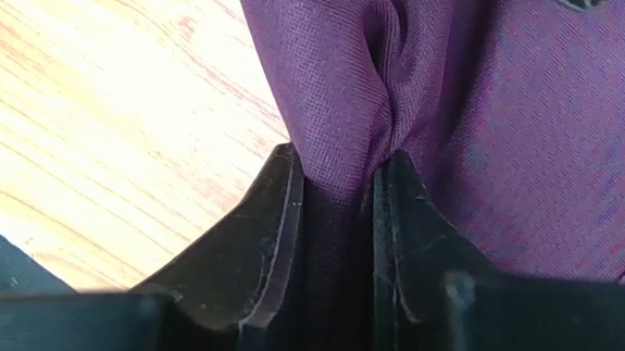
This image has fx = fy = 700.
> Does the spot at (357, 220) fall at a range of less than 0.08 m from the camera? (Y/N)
N
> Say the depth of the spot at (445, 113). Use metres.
The depth is 0.156 m.
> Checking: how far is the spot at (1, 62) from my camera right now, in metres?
About 0.183 m from the camera.
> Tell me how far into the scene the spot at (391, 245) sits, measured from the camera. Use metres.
I'd say 0.095 m.
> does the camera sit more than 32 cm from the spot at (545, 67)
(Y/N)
N
